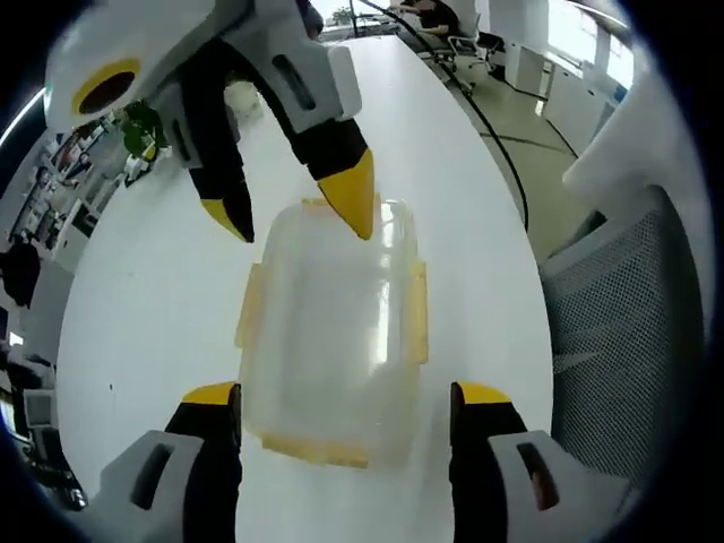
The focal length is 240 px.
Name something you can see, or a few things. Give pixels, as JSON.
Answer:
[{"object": "clear container", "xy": [334, 334]}, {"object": "white table", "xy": [146, 318]}]

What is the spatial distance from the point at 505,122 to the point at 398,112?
1923 mm

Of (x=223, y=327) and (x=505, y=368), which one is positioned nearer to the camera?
(x=505, y=368)

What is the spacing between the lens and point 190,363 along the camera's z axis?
0.210 metres

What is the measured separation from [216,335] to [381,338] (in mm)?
174

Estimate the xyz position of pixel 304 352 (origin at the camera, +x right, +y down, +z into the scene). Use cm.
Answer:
(-4.6, 7.0, 20.2)

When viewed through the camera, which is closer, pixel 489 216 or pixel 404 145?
pixel 489 216

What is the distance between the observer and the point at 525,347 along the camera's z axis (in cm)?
17.2

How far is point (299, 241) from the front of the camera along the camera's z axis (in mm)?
256

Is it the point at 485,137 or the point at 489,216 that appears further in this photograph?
the point at 485,137

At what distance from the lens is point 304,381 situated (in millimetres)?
190

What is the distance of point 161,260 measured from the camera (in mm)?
290

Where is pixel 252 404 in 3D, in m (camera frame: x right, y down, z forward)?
(-0.096, 0.122, 0.185)

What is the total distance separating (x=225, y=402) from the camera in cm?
7.7

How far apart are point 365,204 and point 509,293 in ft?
0.578

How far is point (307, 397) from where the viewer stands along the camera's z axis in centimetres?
18.4

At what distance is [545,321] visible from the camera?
177 mm

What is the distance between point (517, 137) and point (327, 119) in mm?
2110
